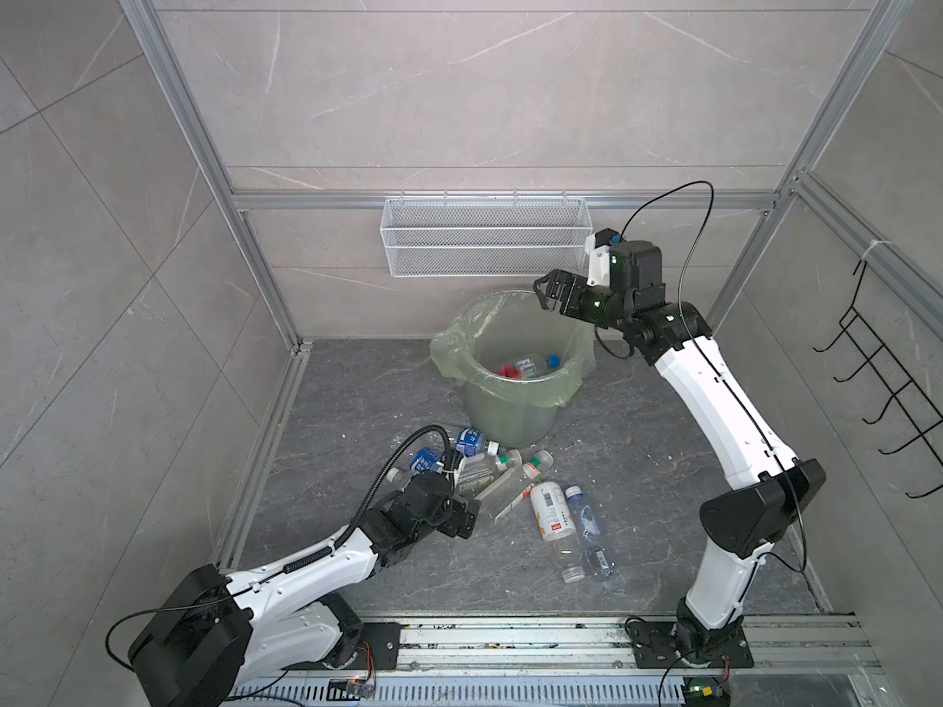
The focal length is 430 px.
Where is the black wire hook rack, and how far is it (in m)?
(855, 327), 0.770 m
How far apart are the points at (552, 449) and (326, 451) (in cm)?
52.9
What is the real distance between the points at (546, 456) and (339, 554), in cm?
52.3
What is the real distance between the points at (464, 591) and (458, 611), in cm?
3.6
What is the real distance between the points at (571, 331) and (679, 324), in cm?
35.0
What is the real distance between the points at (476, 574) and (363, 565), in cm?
33.8
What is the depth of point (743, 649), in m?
0.746
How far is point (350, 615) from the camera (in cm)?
67.2
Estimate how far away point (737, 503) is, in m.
0.482
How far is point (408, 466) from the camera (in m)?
0.936
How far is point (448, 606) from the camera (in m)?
0.795
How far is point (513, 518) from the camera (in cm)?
89.9
